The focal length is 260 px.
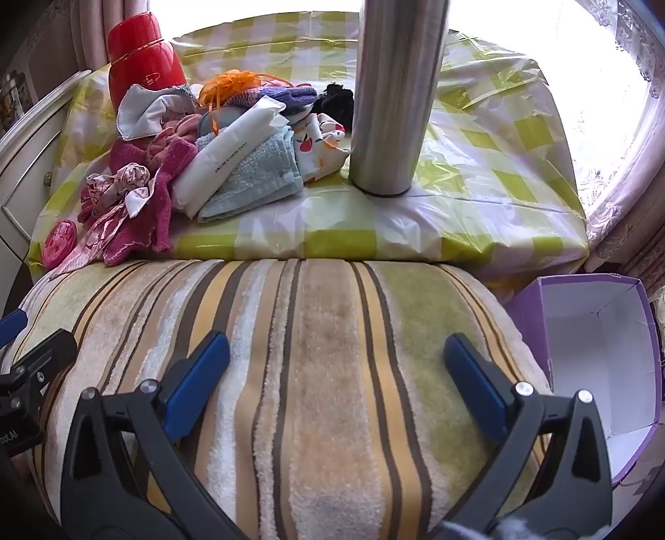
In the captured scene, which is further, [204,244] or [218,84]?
[218,84]

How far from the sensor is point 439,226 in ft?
0.684

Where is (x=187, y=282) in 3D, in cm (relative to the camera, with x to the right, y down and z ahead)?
(-9.2, 1.5, 13.8)

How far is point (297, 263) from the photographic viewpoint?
16.8cm

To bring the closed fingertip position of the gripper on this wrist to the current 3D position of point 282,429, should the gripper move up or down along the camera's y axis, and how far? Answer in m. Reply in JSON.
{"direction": "down", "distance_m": 0.025}

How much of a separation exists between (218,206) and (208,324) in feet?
0.412

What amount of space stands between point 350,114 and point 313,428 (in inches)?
12.59

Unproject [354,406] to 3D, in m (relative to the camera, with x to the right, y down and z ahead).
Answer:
(0.007, 0.056, 0.085)

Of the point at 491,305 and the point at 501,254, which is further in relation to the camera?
the point at 501,254

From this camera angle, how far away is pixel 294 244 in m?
0.194

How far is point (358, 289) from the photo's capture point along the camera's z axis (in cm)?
14.0

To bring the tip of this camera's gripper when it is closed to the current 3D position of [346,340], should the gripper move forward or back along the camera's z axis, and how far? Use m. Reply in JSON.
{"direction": "back", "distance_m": 0.018}

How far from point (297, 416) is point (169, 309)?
3.59 inches

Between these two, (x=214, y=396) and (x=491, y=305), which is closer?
(x=214, y=396)

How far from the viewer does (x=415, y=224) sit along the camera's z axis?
20.9cm

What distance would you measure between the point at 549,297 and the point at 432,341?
5.69 inches

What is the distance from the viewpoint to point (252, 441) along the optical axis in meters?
0.070

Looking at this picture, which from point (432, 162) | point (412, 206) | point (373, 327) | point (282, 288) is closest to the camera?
point (373, 327)

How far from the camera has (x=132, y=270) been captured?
0.478ft

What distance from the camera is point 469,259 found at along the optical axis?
0.203 metres

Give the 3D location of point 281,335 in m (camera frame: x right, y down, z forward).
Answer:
(-0.026, 0.036, 0.113)

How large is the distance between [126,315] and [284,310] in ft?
0.313

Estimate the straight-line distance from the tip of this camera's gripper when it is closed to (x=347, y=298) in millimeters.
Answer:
16

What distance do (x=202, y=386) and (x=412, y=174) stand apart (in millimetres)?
222

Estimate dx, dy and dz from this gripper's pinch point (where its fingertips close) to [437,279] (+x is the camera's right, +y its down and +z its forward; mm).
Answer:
(63, -23, 24)

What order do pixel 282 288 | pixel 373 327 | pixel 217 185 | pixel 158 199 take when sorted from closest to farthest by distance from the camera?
pixel 373 327 → pixel 282 288 → pixel 158 199 → pixel 217 185

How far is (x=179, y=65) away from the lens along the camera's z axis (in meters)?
0.255
